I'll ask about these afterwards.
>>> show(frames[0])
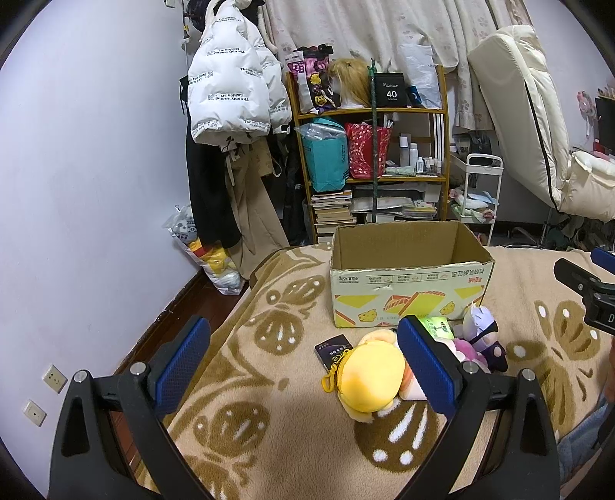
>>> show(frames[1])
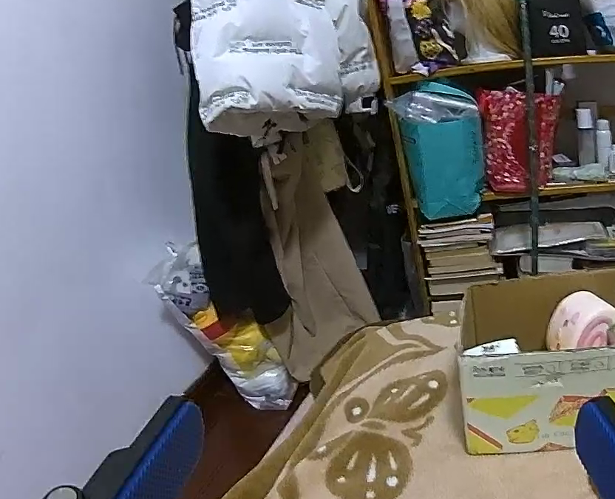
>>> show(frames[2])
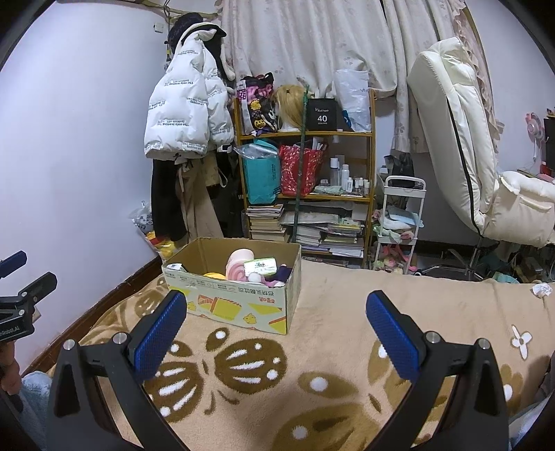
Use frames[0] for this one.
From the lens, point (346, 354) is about 10 inches away.
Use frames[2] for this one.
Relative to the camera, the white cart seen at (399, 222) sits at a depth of 34 inches.
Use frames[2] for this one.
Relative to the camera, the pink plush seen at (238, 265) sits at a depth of 16 inches.
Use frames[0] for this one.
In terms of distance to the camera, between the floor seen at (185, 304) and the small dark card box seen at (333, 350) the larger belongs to the floor.
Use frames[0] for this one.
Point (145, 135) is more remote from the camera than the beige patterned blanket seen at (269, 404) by 21 inches.
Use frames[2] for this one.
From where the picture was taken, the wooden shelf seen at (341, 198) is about 40 inches away.
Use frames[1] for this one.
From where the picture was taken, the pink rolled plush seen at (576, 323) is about 14 inches away.
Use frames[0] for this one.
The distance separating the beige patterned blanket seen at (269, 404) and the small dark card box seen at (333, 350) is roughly 5 inches.
